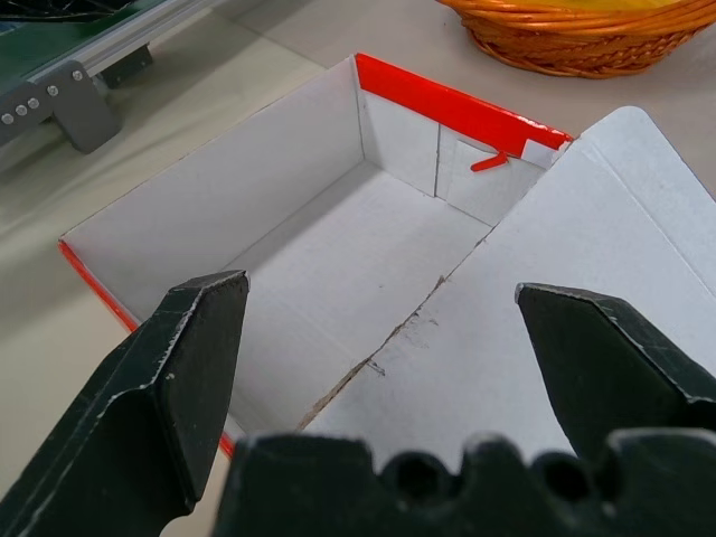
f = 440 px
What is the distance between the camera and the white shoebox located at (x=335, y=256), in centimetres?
~27.7 centimetres
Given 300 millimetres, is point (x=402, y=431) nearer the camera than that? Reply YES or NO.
YES
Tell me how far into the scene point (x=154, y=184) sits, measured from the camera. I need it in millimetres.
~220 millimetres
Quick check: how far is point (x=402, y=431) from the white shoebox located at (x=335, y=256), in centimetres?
~16.1 centimetres
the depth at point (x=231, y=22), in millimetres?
~496 millimetres
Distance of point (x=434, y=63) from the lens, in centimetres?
~40.6 centimetres
